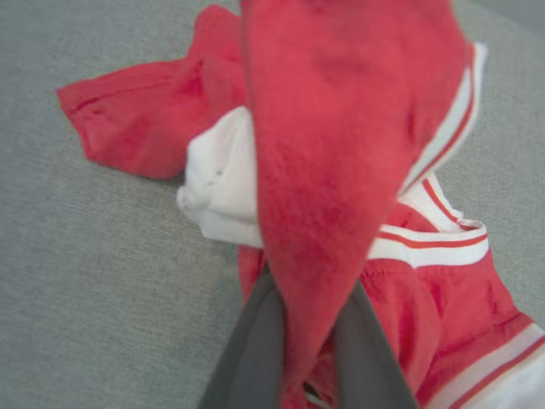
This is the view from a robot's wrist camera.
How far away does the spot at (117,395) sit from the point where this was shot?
15.1 cm
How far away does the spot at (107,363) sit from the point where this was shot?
15.3 cm
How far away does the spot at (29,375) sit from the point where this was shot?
15.2 cm
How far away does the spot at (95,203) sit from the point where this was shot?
16.6 cm
